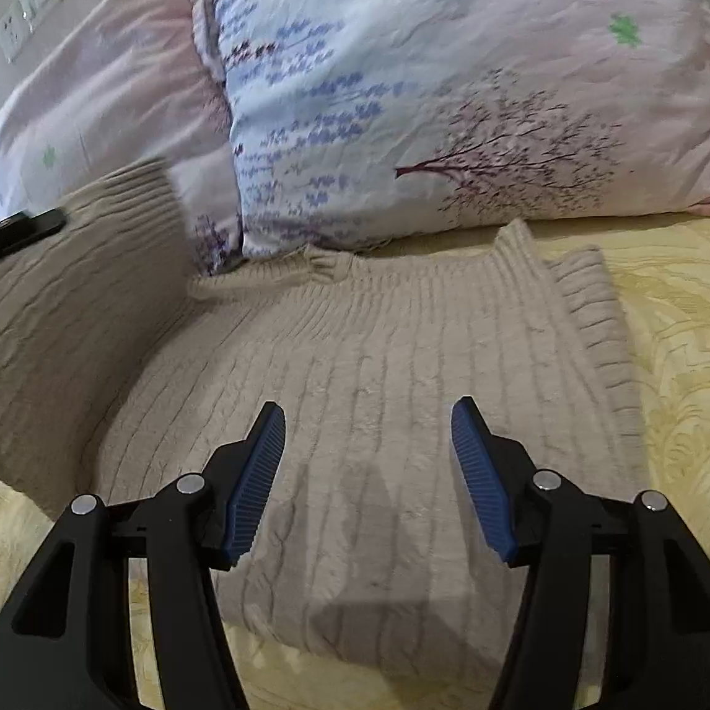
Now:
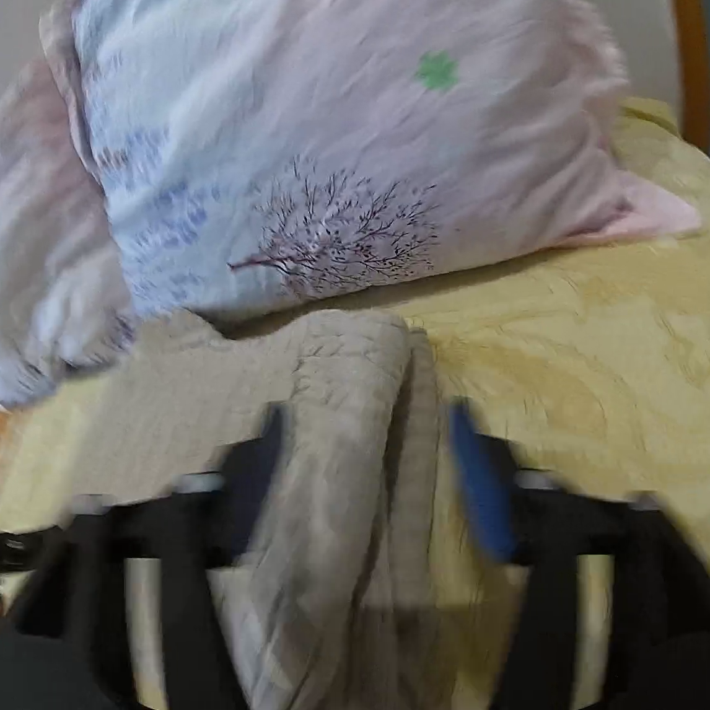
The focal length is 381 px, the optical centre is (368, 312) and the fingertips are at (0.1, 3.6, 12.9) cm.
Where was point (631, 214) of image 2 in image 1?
out of view
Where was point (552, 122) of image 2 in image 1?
[701, 98]
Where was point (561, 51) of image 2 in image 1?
[703, 44]
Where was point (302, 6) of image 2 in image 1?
out of view
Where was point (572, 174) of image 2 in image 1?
out of view
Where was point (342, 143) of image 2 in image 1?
[545, 66]
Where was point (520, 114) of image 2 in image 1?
[681, 85]
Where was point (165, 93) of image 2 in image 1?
out of view
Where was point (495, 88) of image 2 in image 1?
[667, 57]
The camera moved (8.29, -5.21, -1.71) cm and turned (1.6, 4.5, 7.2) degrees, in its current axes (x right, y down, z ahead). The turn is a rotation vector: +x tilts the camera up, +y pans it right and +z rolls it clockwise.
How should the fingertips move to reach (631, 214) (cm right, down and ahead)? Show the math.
Match in image 1: out of view, so can't triangulate
Depth by eye: about 22.1 cm
Right of the camera: about 19.0 cm
Down from the camera: about -7.1 cm
Offset = (right, down, depth) - fingertips = (19.0, -7.1, 22.1) - (0.1, 3.6, 12.9) = (18.9, -10.7, 9.2) cm
Between the fingers? no
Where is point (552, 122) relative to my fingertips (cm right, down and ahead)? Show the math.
Match in image 1: (701, 98)
Lens distortion: too large to triangulate
Depth by eye: about 19.0 cm
Right of the camera: about 11.1 cm
Down from the camera: about -11.5 cm
Offset = (right, down, depth) - fingertips = (11.1, -11.5, 19.0) - (0.1, 3.6, 12.9) = (11.0, -15.1, 6.1) cm
Between the fingers? no
